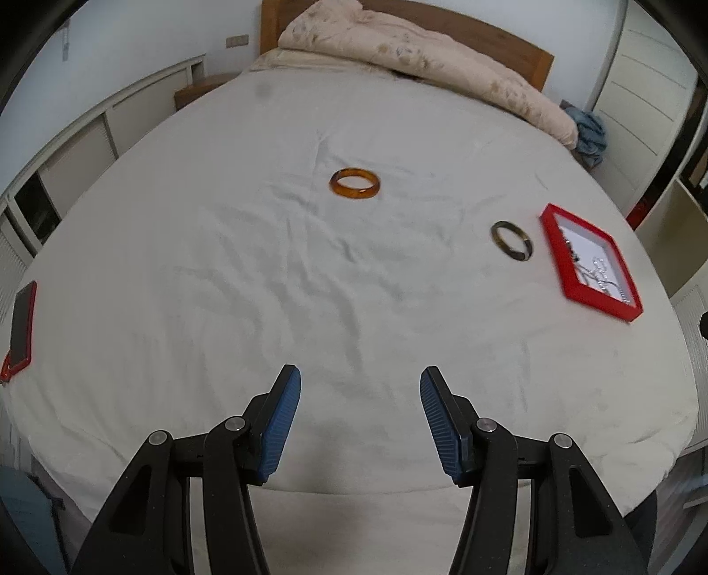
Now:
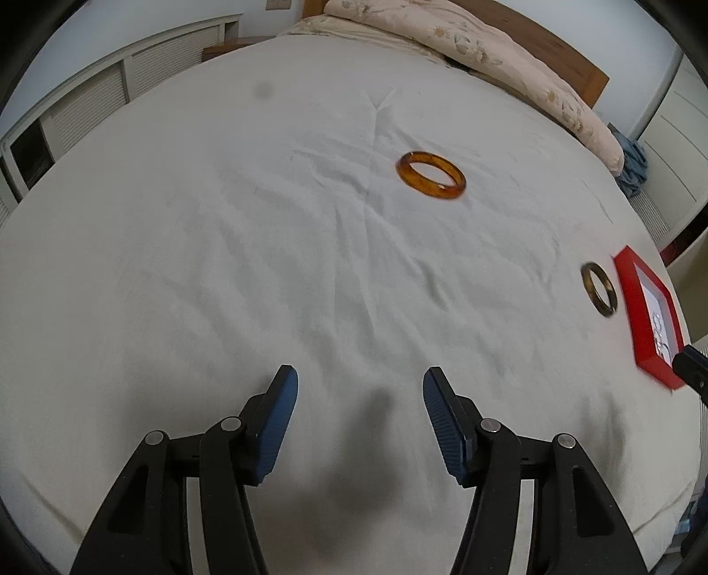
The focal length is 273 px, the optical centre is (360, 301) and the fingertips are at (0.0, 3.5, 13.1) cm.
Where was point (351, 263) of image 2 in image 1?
[295, 247]
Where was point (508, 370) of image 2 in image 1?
[405, 296]
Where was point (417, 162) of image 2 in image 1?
[344, 177]
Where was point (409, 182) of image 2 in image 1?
[337, 192]
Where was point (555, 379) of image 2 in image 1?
[452, 303]
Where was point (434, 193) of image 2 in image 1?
[355, 196]
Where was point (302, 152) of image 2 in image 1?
[264, 184]
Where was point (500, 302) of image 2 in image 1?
[400, 257]
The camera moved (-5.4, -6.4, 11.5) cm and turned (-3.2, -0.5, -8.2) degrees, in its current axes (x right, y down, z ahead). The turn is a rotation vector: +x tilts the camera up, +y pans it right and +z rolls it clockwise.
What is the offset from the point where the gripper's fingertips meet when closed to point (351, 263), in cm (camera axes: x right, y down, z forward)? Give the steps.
In image 1: (295, 247)
Lens distortion: small
Corrected for the turn = (295, 247) rotated by (3.2, 0.5, 8.2) degrees = (306, 222)
Disparity in x = 306 - 351 = -45 px
Pixels from centre = 306 - 360 = -54 px
Depth = (focal length * move right - pixels from centre * move ahead) / disparity = (273 * (-5.4) - (-54) * 11.5) / (-45) = (-1474.2 - (-621)) / (-45) = -853.2 / (-45) = 19.0 cm
Right of the camera = (x - centre x) * depth / focal length = (351 - 360) * 19.0 / 273 = -0.6 cm
Down from the camera = (y - centre y) * depth / focal length = (263 - 301) * 19.0 / 273 = -2.6 cm
Offset = (right, down, depth) - fingertips = (-0.6, -2.6, 19.0) - (0.0, 3.5, 13.1) = (-0.6, -6.1, 5.9) cm
Between the fingers? no
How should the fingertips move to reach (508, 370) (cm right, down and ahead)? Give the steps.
In image 1: (405, 296)
Lens distortion: too large to triangulate
Estimated depth ~ 17.1 cm
Right of the camera ~ 10.6 cm
Down from the camera ~ 5.0 cm
Offset = (right, down, depth) - fingertips = (10.6, 5.0, 17.1) - (0.0, 3.5, 13.1) = (10.6, 1.5, 4.0) cm
Between the fingers? no
